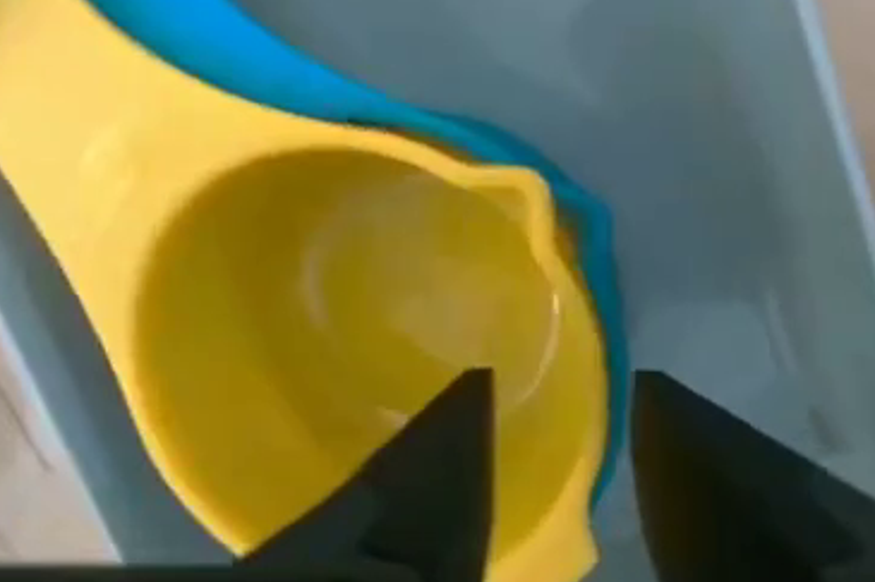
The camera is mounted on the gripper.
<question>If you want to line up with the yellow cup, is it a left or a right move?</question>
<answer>left</answer>
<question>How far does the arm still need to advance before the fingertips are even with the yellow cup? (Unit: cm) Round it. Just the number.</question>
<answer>4</answer>
